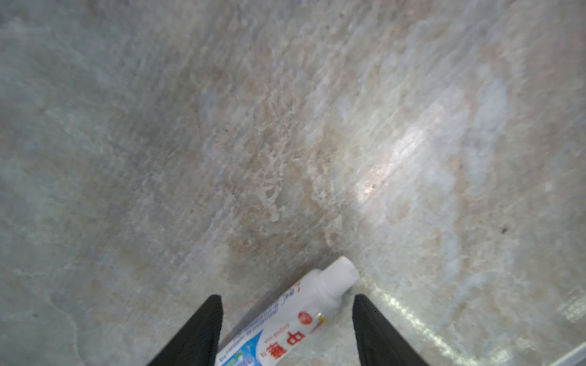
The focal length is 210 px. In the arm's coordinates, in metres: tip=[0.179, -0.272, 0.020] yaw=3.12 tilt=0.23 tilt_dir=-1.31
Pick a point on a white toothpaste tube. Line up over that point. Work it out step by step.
White toothpaste tube: at (295, 317)
Going straight down, the gripper lands at: (289, 302)
Error right in the picture ≈ 0.003 m
Error up in the picture ≈ -0.001 m
Picture right, in the arm's axes = (cos(yaw), sin(yaw)) = (cos(3.12), sin(3.12)) = (-1.000, 0.022)
Picture up, in the arm's axes = (-sin(yaw), cos(yaw)) = (-0.022, -1.000)
Move = error right × picture right + error up × picture up = 0.003 × (-1.000, 0.022) + (-0.001) × (-0.022, -1.000) = (-0.003, 0.001) m
New position = tip + move = (0.179, -0.272) + (-0.003, 0.001) = (0.176, -0.271) m
Length of the move = √((-0.003)² + 0.001²) = 0.003 m
Already lined up (within 0.02 m)? 0.003 < 0.02, so yes
